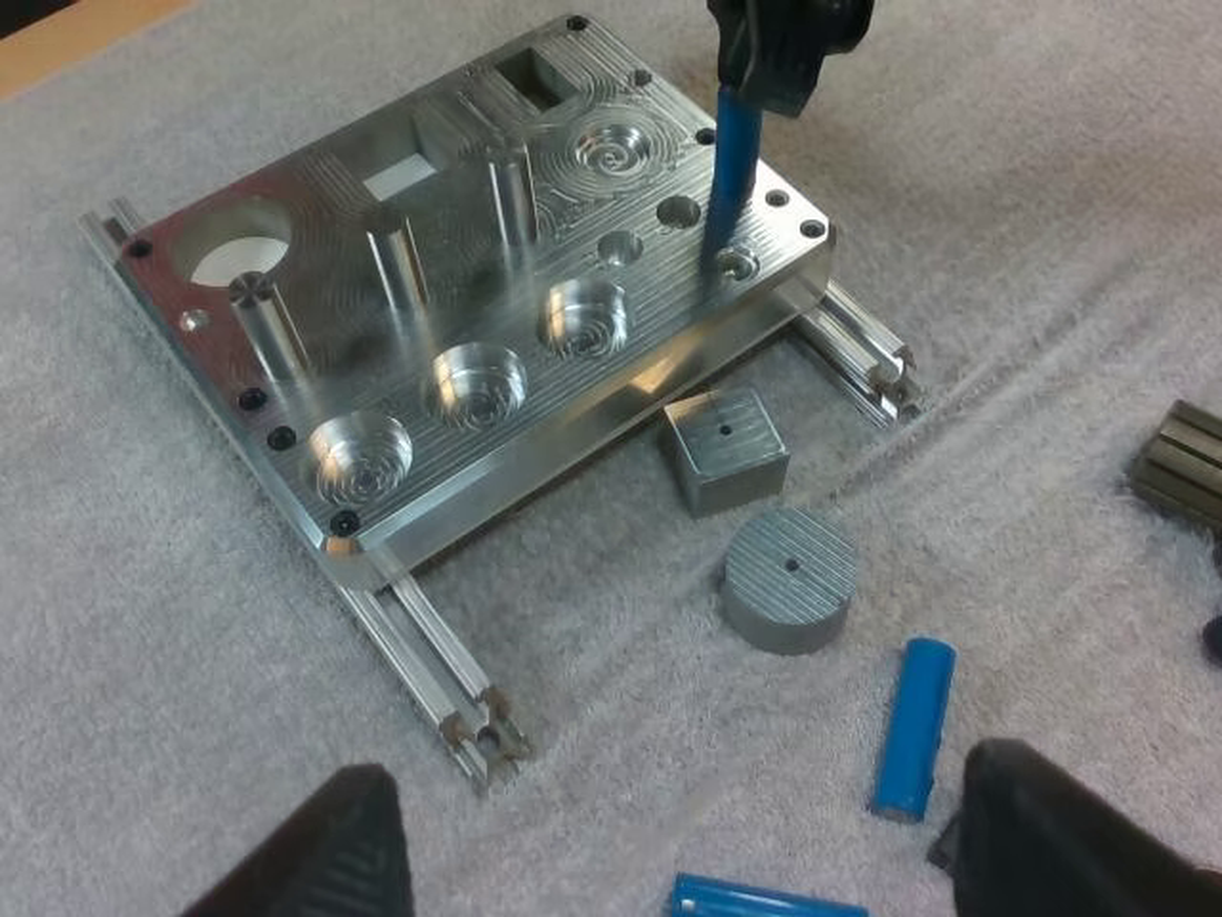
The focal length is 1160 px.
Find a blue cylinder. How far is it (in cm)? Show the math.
Position in the image: (919, 711)
Edges: (896, 820), (935, 641)
Size in the image = √((935 - 896)² + (820 - 641)²) = 183 px
Actual size ≈ 6.6 cm
Depth = focal length · actual size / size in the image = 1160 · 6.6 / 183 = 41.8 cm
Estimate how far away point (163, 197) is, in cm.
57.0
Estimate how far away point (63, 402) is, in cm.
50.9
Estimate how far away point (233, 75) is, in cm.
61.4
